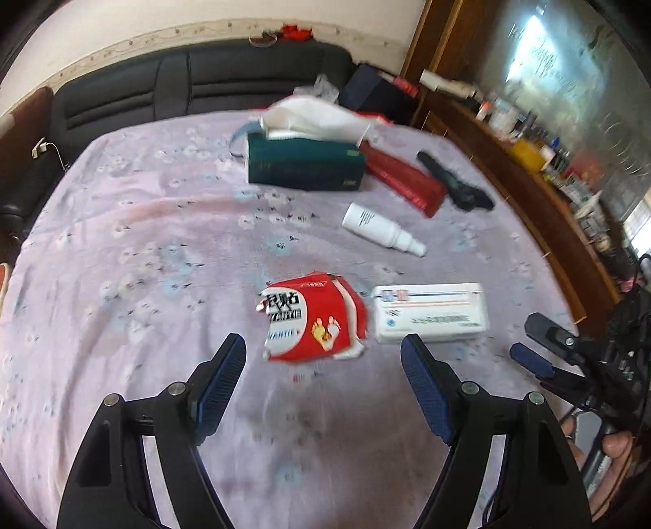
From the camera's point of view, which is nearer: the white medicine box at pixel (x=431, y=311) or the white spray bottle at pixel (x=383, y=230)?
The white medicine box is closer.
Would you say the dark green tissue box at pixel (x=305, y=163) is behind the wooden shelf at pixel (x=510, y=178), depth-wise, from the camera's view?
nope
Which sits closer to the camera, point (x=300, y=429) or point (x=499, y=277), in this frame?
It looks like point (x=300, y=429) is nearer.
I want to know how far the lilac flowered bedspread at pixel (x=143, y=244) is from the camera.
216 mm.
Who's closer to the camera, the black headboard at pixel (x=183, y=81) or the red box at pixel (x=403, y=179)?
The red box is closest.
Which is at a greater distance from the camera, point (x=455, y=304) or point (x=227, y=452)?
It's point (x=455, y=304).
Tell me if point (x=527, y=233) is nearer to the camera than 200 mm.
nope
